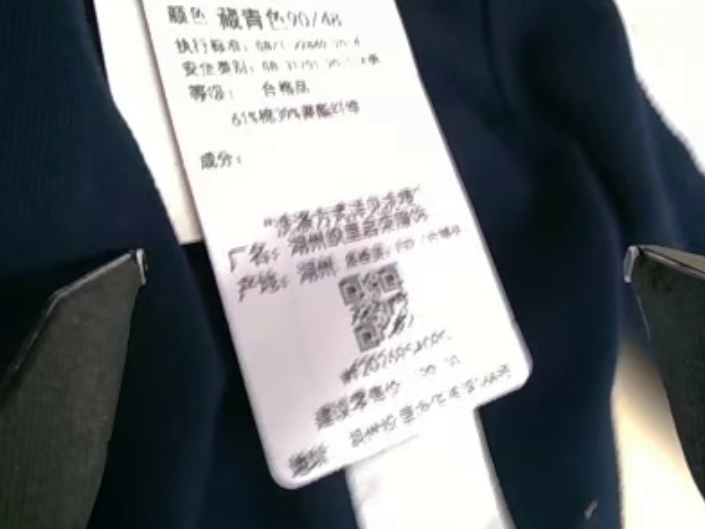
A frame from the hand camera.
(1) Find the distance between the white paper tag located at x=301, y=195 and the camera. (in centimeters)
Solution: The white paper tag located at x=301, y=195 sits about 12.5 centimeters away.
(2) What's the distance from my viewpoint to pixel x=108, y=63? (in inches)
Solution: The depth is 4.2 inches.
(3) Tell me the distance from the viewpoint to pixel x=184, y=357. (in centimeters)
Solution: I'd say 9.9 centimeters.
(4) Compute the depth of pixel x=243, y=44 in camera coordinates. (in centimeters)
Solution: I'd say 12.4 centimeters.
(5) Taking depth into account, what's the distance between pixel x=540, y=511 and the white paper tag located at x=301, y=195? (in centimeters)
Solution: Looks like 7.6 centimeters.
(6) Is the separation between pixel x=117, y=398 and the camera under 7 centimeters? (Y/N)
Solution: N
